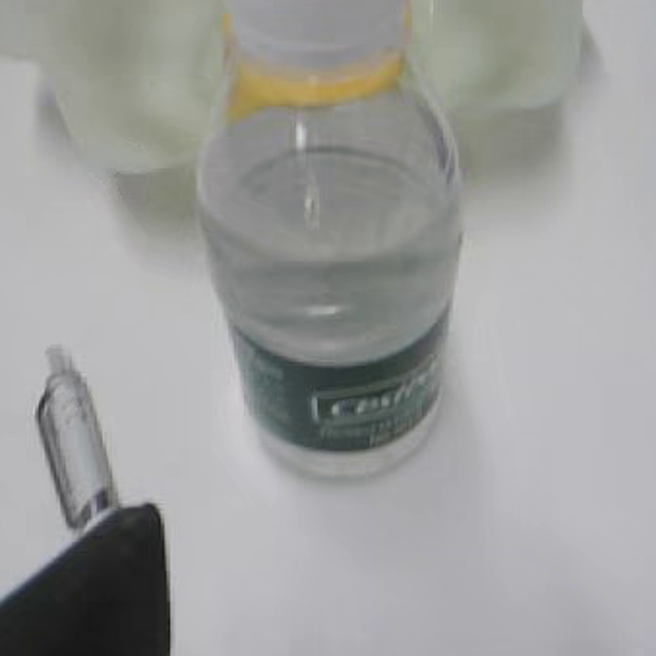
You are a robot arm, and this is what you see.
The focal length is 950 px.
Prompt: Test item: indicate whether the silver pen @ [78, 451] is located left or right of the gripper.
[A] left
[B] right
Response: [A] left

Prompt: Test item: indicate whether the plate @ [552, 6] is located left or right of the gripper.
[A] right
[B] left
Response: [A] right

Prompt: Where does the plate @ [552, 6] lie vertically with respect to the gripper's line of approach, according to the wrist camera?
[A] down by 5.7 cm
[B] up by 5.7 cm
Response: [B] up by 5.7 cm

Prompt: how much further forward from the gripper tips to the plate @ [552, 6]
[A] 17.1 cm
[B] 11.3 cm
[C] 26.0 cm
Response: [C] 26.0 cm

Prompt: Still short of the silver pen @ [78, 451] after the jaws advance 6.5 cm straight ahead?
[A] Yes
[B] No
Response: [A] Yes

